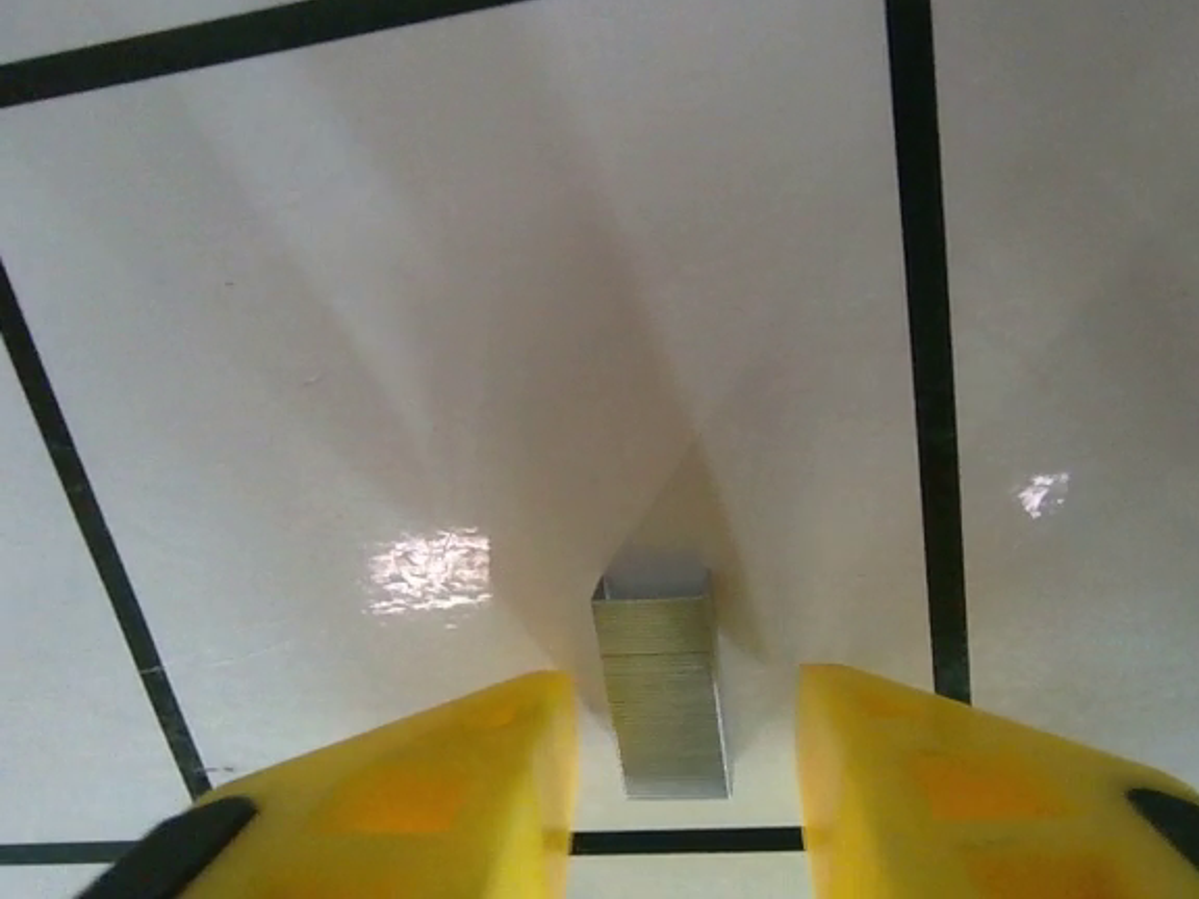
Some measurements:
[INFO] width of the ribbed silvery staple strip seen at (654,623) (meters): 0.013
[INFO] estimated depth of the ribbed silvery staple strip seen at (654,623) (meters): 0.091
